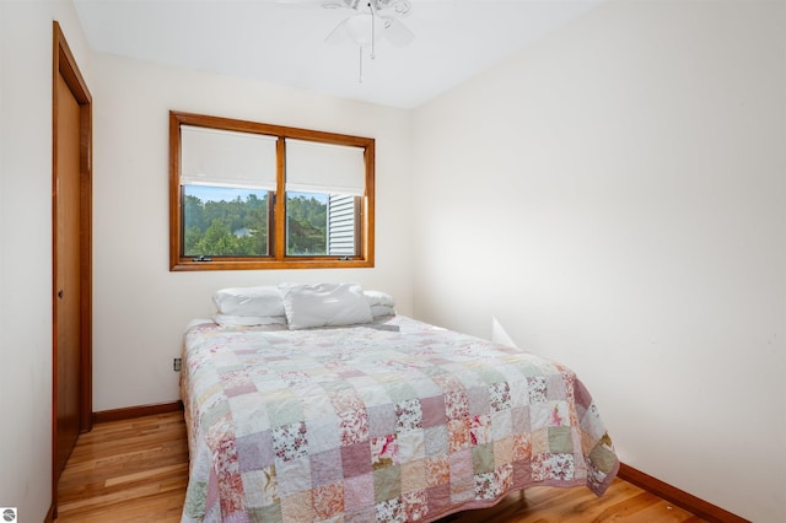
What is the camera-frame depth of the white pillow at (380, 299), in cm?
337.4
